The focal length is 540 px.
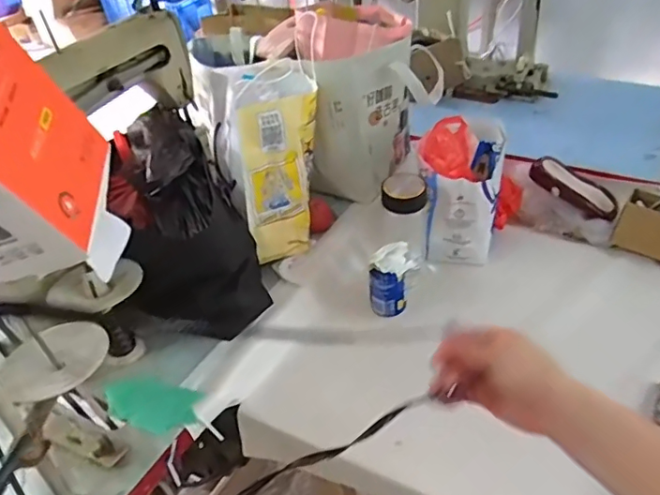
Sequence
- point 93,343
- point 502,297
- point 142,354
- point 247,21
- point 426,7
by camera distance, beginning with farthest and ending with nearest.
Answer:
point 426,7, point 247,21, point 502,297, point 142,354, point 93,343

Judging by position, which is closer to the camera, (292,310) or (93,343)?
(93,343)

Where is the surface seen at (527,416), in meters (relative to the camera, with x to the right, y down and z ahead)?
(0.164, 0.141, 0.441)

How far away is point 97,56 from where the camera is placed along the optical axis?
81.6cm

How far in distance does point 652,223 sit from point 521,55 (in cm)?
65.2

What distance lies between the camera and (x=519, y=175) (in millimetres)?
1178

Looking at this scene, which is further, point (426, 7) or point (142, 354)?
point (426, 7)

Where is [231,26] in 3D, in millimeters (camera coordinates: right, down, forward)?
(-209, -472, 1181)

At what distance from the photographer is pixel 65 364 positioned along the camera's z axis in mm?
689

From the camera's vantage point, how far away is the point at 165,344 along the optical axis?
3.010ft

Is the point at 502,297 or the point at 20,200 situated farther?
the point at 502,297

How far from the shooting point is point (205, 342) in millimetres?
913

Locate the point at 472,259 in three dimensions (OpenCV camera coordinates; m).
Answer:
(0.277, 0.023, 1.039)

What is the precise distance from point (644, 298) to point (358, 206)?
62.9 cm

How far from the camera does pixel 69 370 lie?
68.6 centimetres

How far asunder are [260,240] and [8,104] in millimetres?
600

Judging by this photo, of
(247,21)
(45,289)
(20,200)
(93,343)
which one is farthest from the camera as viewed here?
(247,21)

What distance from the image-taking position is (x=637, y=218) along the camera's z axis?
1013 mm

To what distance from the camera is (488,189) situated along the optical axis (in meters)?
0.94

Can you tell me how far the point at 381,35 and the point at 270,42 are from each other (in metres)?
0.22

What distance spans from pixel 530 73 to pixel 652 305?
702 millimetres

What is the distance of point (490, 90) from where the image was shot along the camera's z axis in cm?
144.6

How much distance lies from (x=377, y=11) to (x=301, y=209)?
0.46 m
